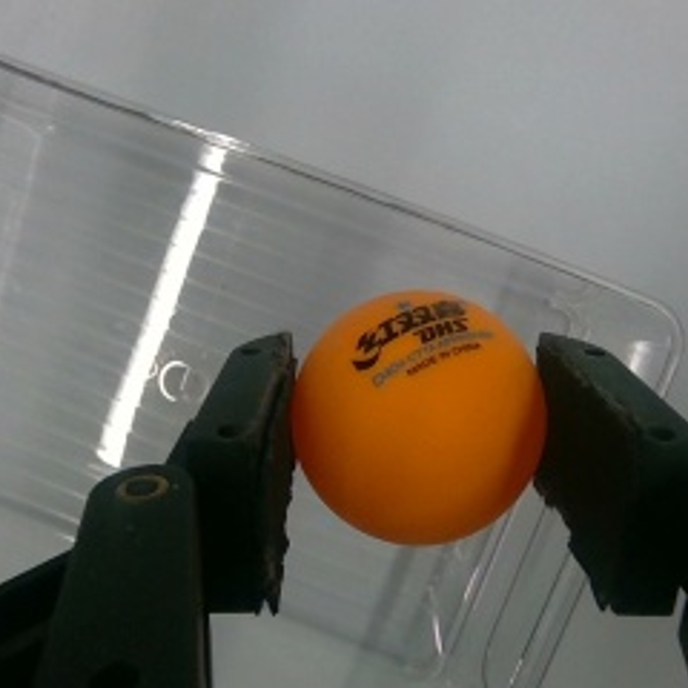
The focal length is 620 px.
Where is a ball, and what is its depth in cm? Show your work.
Location: (417, 408)
Endpoints: (418, 290), (418, 543)
Span in the image = 543 - 290 = 253 px
Real span ~ 3.4 cm
Distance from the camera = focal length * real span / span in the image = 620 * 3.4 / 253 = 8.3 cm
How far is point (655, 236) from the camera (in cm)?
22.2
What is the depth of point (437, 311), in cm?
8.3
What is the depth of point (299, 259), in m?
0.230
